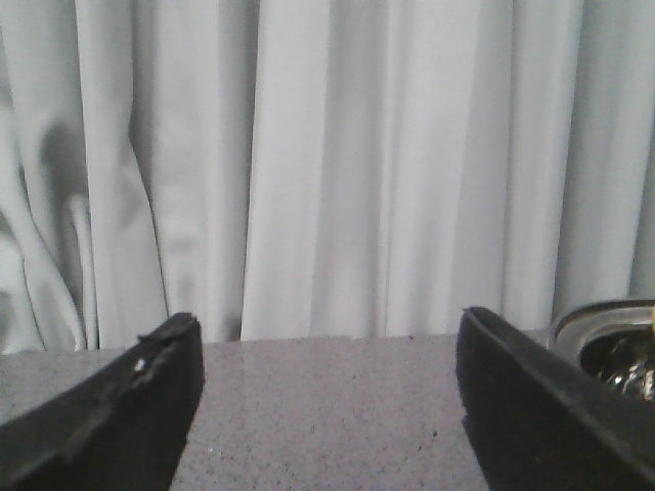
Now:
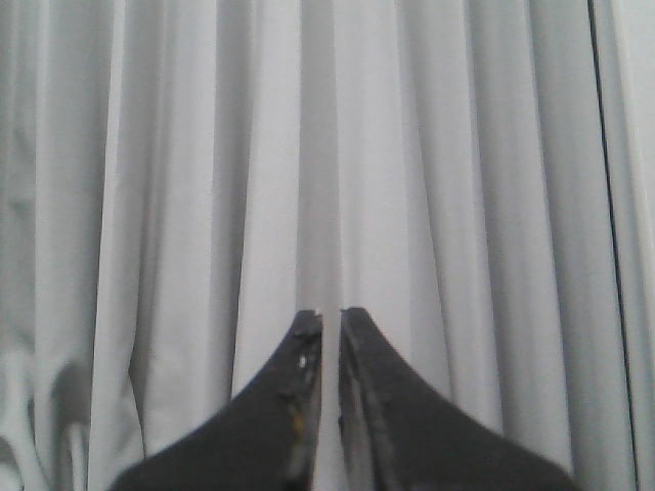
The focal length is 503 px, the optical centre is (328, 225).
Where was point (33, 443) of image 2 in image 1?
[29, 212]
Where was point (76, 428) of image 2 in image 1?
[77, 200]
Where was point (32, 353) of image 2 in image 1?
[12, 109]
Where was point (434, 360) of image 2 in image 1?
[493, 148]
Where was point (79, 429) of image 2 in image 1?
[81, 202]
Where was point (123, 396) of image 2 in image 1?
[123, 164]
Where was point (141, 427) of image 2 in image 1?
[150, 202]
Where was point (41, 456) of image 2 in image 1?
[39, 226]
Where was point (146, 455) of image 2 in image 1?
[156, 235]
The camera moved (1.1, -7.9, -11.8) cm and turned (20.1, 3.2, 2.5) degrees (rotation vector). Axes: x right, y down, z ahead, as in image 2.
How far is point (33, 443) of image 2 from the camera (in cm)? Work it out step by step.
In image 1: (29, 212)
Lens distortion: small
With the camera's turn undone = (29, 212) rotated by (-20.1, -3.2, -2.5) degrees = (-27, 413)
Disparity in x = -27 - 33 = -60 px
Pixels from centre = -27 - 328 = -355 px
Depth = (focal length * move right - pixels from centre * move ahead) / disparity = (503 * 1.1 - (-355) * (-11.8)) / (-60) = (553.3 - 4189) / (-60) = -3635.7 / (-60) = 60.6 cm
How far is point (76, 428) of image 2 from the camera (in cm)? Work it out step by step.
In image 1: (77, 200)
Lens distortion: small
With the camera's turn undone = (77, 200) rotated by (-20.1, -3.2, -2.5) degrees = (30, 396)
Disparity in x = 30 - 76 = -46 px
Pixels from centre = 30 - 328 = -298 px
Depth = (focal length * move right - pixels from centre * move ahead) / disparity = (503 * 1.1 - (-298) * (-11.8)) / (-46) = (553.3 - 3516.4) / (-46) = -2963.1 / (-46) = 64.4 cm
